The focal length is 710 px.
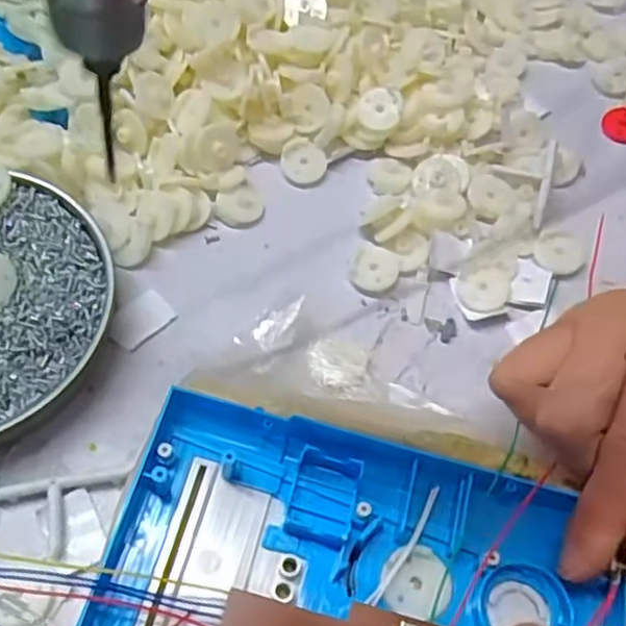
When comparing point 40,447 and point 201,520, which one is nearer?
point 201,520

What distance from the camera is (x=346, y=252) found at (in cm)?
34.4

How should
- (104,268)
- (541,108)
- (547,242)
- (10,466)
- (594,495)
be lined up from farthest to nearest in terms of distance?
(541,108) → (547,242) → (104,268) → (10,466) → (594,495)

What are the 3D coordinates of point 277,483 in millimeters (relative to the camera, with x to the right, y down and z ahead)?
(-12, 59, 244)

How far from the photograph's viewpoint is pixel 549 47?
421mm

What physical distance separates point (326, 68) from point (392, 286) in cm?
12.5

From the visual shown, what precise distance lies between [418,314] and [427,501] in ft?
0.336

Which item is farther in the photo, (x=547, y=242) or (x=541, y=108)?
(x=541, y=108)

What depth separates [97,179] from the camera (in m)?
0.337

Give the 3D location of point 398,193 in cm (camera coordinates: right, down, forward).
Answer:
(4.3, -6.0, 36.1)

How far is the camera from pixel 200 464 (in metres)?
0.244

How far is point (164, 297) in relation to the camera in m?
0.322

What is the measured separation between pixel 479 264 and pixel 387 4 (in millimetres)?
169

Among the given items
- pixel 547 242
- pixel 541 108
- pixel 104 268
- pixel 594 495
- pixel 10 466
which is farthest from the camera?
pixel 541 108

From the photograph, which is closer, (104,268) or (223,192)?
(104,268)

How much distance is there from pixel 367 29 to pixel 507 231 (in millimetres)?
130

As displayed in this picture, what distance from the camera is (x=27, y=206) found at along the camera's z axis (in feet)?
1.049

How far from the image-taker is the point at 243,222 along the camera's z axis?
345mm

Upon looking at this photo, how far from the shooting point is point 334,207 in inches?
14.05

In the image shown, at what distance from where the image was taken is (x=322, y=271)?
33.7cm

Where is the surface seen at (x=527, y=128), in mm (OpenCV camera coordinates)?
(113, -97, 382)

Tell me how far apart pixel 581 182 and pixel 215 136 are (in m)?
0.188

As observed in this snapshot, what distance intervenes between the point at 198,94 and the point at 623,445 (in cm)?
25.3
